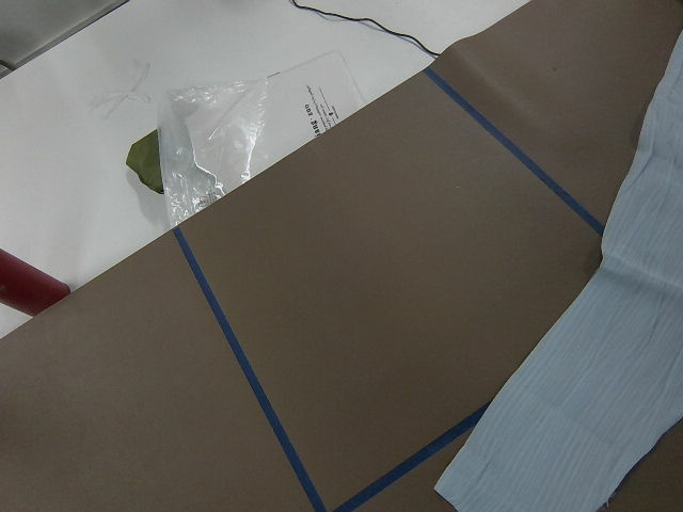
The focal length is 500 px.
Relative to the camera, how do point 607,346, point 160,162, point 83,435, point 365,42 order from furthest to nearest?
1. point 365,42
2. point 160,162
3. point 83,435
4. point 607,346

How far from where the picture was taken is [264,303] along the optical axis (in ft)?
1.90

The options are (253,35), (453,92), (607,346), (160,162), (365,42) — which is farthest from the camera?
(253,35)

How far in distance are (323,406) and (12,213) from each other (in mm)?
697

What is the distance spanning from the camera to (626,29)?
2.095 ft

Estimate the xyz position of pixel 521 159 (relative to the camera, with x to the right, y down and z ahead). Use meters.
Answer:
(0.213, -0.118, 0.590)

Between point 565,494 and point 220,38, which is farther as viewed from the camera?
point 220,38

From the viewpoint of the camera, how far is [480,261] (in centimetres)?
54.6

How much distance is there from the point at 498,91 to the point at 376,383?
40.3cm

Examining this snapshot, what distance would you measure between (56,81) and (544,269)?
3.258 ft

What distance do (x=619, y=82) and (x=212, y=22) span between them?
2.444 feet

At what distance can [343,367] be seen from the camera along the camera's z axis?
528 millimetres

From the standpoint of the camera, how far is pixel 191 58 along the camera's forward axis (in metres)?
0.95

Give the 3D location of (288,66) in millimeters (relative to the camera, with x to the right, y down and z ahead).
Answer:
(-95, -343, 883)

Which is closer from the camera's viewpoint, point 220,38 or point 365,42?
point 365,42

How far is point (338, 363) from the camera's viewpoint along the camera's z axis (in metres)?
0.53

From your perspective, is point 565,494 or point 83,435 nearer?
point 565,494

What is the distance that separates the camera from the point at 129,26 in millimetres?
1028

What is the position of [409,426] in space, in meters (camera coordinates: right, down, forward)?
(0.066, 0.165, 0.490)

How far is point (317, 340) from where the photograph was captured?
1.794 ft

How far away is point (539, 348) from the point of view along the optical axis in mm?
495

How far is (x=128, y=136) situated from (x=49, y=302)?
0.34m

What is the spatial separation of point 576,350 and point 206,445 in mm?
389
